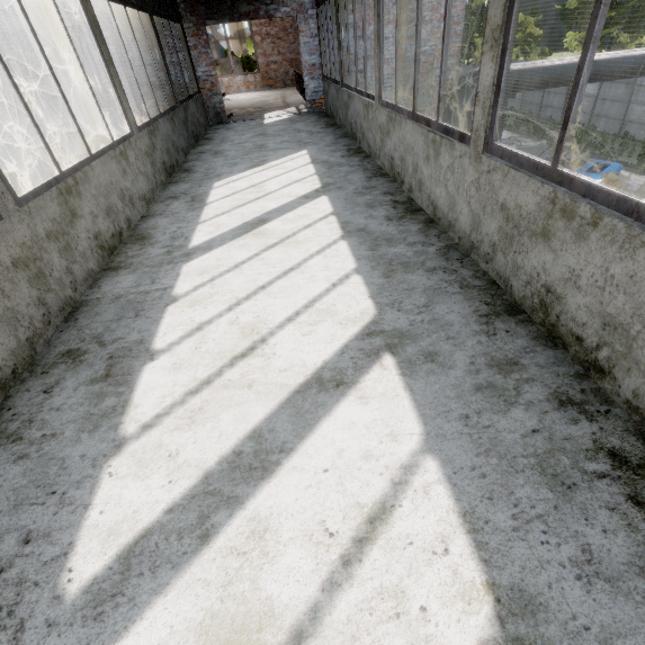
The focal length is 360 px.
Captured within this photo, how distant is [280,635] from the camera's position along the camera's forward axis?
1.19 m

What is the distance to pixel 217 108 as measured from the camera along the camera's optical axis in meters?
10.7

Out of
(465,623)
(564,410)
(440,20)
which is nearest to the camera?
(465,623)

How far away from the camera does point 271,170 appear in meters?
6.11

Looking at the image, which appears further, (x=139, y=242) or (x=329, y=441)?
(x=139, y=242)

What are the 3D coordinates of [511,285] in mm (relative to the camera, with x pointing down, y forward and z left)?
(-264, 2553, -1365)

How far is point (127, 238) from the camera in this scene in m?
4.31

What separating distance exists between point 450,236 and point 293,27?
1990 cm

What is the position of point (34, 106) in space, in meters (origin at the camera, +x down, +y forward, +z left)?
(-10.60, 18.66, 14.14)

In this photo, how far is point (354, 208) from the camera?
170 inches

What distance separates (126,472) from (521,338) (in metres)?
2.34

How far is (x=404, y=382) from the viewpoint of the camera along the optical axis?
2037mm

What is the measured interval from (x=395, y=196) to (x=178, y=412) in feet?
12.0

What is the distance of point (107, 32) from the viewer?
939cm

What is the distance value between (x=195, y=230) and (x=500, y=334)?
350cm

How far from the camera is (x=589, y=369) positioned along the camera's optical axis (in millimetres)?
1921

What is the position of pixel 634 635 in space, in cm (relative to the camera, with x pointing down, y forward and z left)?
(99, 107, -99)

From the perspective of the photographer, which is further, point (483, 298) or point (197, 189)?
point (197, 189)

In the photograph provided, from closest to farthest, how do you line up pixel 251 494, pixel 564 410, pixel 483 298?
pixel 251 494 < pixel 564 410 < pixel 483 298

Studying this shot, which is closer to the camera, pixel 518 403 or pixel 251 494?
pixel 251 494

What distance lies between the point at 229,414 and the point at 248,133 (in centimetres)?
901

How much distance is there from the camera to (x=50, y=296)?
9.50 ft

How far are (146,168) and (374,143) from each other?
3451 millimetres
